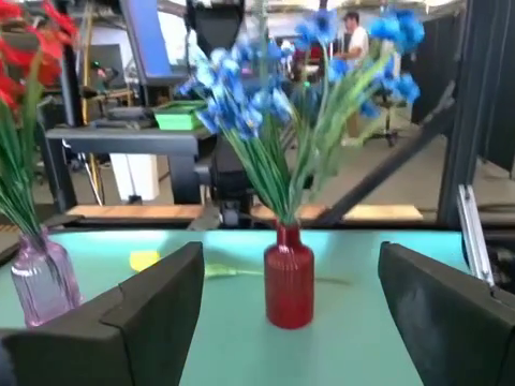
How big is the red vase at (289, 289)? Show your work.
Physical size ≈ 12.0 cm
Edges: (289, 226), (289, 328)
Size in pixels = 328 - 226 = 102 px
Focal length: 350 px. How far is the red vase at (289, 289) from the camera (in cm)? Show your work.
Depth = focal length · physical size / size in pixels = 350 · 12.0 / 102 = 41.2 cm
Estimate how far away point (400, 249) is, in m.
0.10
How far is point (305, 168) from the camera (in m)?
0.35
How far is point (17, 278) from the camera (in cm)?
38.0
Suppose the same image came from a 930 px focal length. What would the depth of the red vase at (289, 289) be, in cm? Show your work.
Depth = focal length · physical size / size in pixels = 930 · 12.0 / 102 = 109.4 cm
